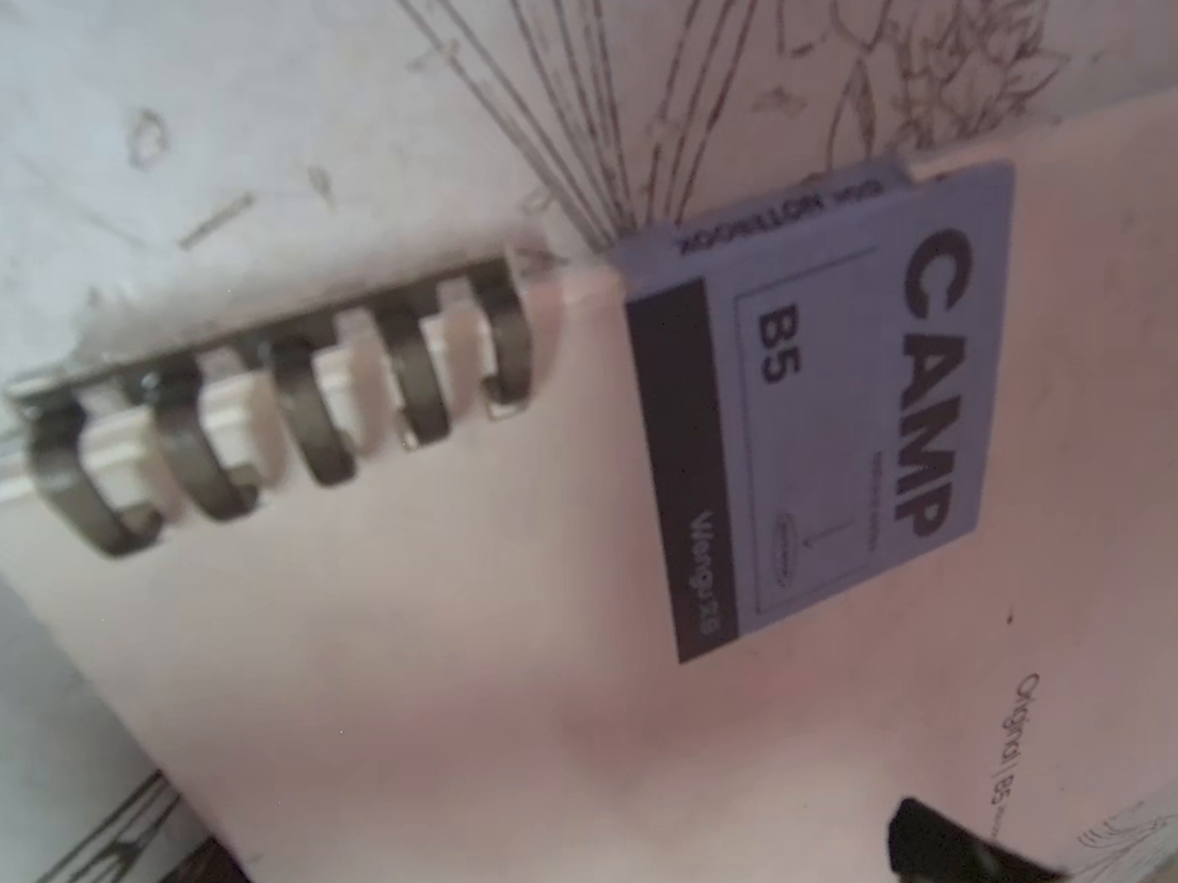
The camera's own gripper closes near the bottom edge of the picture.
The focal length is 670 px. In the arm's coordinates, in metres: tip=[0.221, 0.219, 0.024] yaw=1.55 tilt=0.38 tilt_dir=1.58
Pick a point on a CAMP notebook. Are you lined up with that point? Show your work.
CAMP notebook: at (568, 677)
Going straight down, the gripper lands at: (556, 806)
Error right in the image ≈ 0.002 m
Error up in the image ≈ 0.024 m
Image right, in the arm's axes = (cos(yaw), sin(yaw)) = (cos(1.55), sin(1.55)) = (0.021, 1.000)
Image up, in the arm's axes = (-sin(yaw), cos(yaw)) = (-1.000, 0.021)
Move = error right × image right + error up × image up = 0.002 × (0.021, 1.000) + 0.024 × (-1.000, 0.021) = (-0.024, 0.003) m
Goal = tip + move = (0.221, 0.219) + (-0.024, 0.003) = (0.197, 0.222) m
Distance to move = √((-0.024)² + 0.003²) = 0.024 m
Lined up (within 0.02 m)? 0.024 ≥ 0.02, so no
